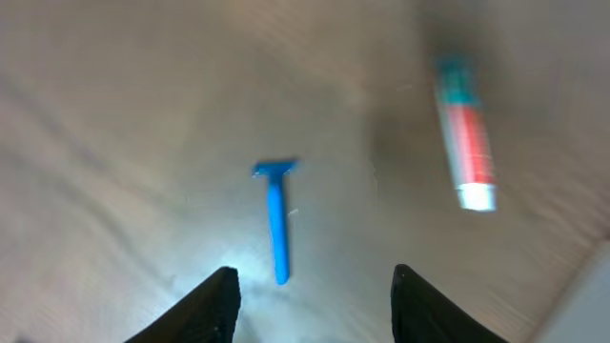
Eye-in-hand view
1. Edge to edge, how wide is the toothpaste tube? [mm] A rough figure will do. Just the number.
40
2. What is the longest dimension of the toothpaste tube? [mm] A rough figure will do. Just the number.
150
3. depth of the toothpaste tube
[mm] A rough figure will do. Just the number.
283
